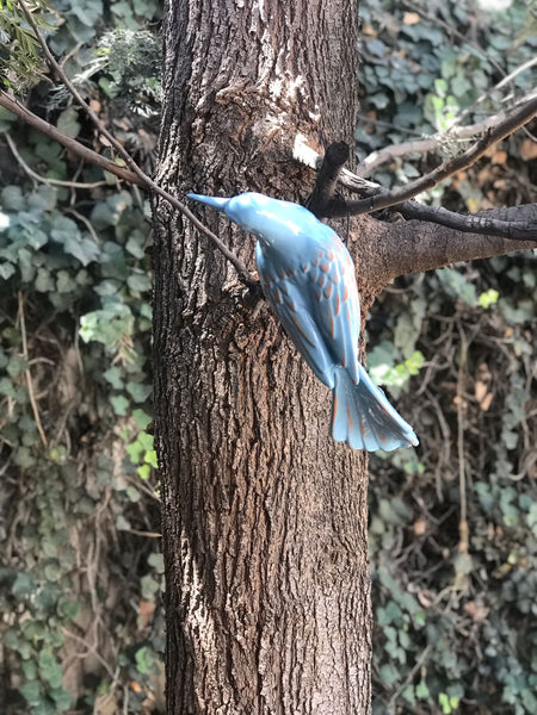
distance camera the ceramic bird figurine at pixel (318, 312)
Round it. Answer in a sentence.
As far as I can tell, the ceramic bird figurine at pixel (318, 312) is 80 cm from the camera.
